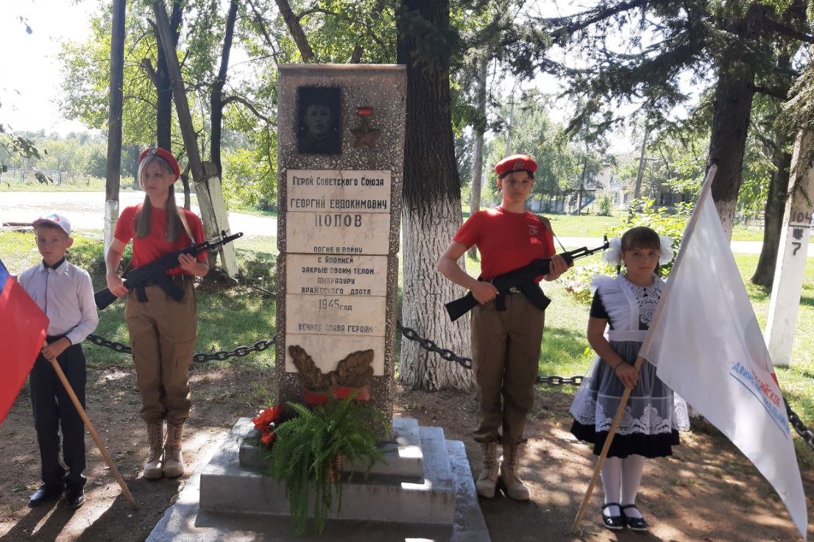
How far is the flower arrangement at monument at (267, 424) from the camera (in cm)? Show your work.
Edge pixels: (276, 404), (265, 448)
Physical size: about 27.2 cm
Size in the image = sqrt((276 - 265)^2 + (448 - 404)^2) = 45 px
Focal length: about 690 px
Depth = focal length * physical size / size in the image = 690 * 27.2 / 45 = 417.1 cm
